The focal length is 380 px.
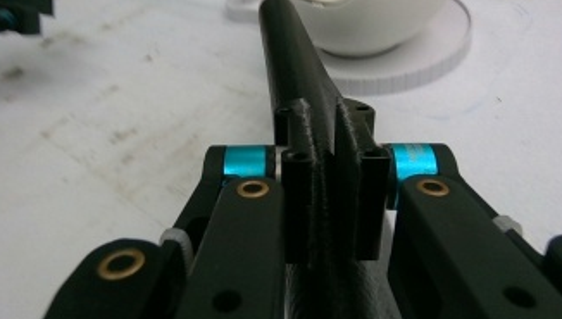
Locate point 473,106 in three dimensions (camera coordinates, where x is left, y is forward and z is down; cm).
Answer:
(-13.0, 24.8, -3.6)

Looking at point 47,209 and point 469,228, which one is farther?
point 47,209

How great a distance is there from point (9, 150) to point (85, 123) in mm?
63

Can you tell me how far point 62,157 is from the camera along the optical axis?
0.290 metres

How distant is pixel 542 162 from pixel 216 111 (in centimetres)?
22.1

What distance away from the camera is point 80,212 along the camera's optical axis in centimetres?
24.6

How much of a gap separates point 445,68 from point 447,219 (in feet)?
0.789

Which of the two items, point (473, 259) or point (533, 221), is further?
point (533, 221)

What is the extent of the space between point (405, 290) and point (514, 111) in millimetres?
214

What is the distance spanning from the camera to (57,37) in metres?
0.457

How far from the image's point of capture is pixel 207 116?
0.292 meters

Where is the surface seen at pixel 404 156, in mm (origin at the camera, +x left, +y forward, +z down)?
(-30, 90, -1)

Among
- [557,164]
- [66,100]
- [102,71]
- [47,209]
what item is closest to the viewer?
[557,164]

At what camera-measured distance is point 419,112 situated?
25.3 cm

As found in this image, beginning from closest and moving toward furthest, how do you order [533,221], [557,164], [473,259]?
[473,259], [533,221], [557,164]

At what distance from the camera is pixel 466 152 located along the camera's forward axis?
221 mm

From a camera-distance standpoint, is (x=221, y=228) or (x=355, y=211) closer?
(x=221, y=228)

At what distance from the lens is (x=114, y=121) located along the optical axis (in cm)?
31.0

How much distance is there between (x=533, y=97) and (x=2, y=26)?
1.393ft

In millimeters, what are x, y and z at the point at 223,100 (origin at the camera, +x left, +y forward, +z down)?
(46, 303, -47)

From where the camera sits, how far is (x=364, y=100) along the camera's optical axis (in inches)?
10.71

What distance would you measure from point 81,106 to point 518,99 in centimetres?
34.8

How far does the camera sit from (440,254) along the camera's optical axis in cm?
6.0
